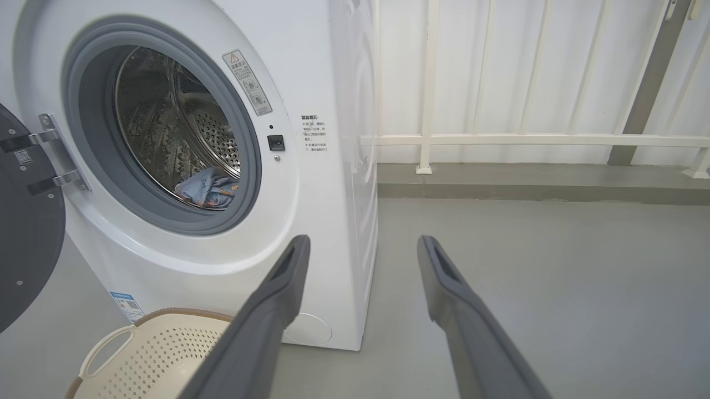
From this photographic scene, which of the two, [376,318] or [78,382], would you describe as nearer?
[78,382]

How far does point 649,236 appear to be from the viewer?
31.11 inches

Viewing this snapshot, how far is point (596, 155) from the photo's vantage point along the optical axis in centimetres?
111.8

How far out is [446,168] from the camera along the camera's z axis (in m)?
1.190

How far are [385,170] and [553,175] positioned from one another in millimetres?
681

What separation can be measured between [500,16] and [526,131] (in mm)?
432

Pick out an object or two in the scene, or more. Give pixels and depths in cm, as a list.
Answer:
- white railing (499, 138): 105.7 cm

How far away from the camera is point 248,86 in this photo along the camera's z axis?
0.328m

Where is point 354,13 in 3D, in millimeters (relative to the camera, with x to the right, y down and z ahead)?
(2, -255, 373)

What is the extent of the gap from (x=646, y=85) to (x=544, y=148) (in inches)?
15.14

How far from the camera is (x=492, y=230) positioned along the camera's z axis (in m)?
0.900

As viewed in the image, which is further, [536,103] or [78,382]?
[536,103]

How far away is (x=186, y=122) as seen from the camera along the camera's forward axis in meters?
0.664

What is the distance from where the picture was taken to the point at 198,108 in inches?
26.26

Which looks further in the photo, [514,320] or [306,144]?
[514,320]

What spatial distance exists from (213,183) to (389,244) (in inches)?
21.41

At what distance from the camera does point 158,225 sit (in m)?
0.471

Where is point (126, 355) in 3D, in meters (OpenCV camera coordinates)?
(-0.408, 0.288, 0.468)
